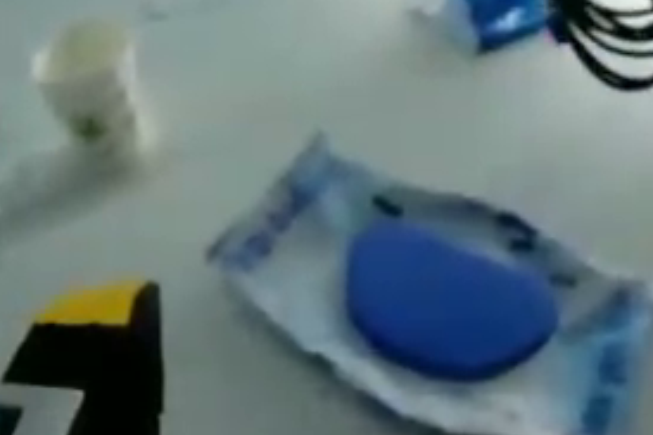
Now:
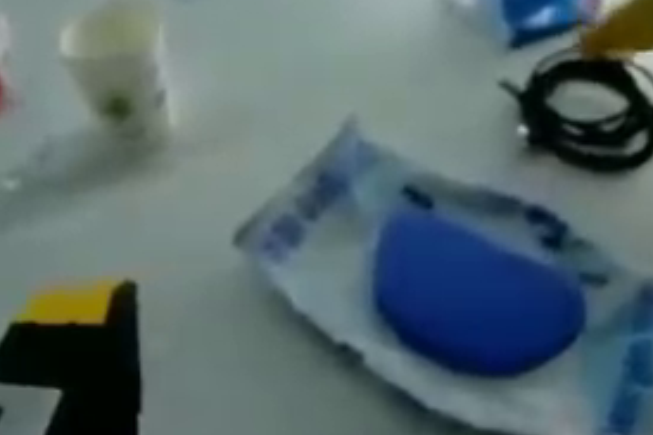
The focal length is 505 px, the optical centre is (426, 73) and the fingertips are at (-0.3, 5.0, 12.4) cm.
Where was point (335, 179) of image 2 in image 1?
[306, 192]
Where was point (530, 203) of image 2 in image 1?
[500, 209]
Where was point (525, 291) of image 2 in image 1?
[495, 295]
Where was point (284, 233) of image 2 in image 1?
[256, 247]
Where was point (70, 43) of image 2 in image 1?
[42, 68]
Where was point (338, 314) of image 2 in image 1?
[310, 325]
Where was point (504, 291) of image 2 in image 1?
[474, 296]
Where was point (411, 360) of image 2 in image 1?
[383, 367]
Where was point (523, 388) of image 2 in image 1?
[494, 392]
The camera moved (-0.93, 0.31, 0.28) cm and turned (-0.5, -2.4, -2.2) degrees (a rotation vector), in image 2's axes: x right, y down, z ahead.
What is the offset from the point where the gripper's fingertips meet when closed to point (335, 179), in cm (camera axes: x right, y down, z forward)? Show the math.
Same point in image 1: (306, 192)
Lens distortion: too large to triangulate
Depth ≈ 25.3 cm
Right of the camera ≈ -4.7 cm
Down from the camera ≈ 5.4 cm
From the fingertips = (right, down, depth) - fingertips = (-4.7, 5.4, 25.3) - (-0.3, 5.0, 12.4) = (-4.4, 0.4, 12.9) cm
Between the fingers? no
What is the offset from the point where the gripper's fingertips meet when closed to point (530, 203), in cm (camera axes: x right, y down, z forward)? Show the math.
Same point in image 1: (500, 209)
Lens distortion: too large to triangulate
Depth ≈ 26.9 cm
Right of the camera ≈ 5.8 cm
Down from the camera ≈ 7.2 cm
From the fingertips = (right, down, depth) - fingertips = (5.8, 7.2, 26.9) - (-0.3, 5.0, 12.4) = (6.1, 2.2, 14.5) cm
Between the fingers? no
